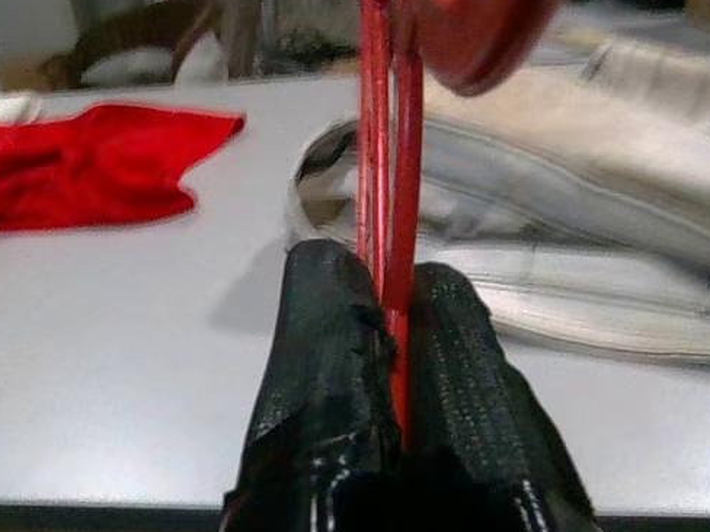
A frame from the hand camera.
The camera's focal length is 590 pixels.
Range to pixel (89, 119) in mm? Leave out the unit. 554
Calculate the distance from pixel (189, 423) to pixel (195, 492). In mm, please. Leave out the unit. 35
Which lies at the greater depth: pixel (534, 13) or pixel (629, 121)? pixel (629, 121)
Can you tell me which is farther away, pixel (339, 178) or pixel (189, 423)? pixel (339, 178)
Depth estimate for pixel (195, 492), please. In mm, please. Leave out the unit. 227
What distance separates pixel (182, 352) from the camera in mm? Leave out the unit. 296
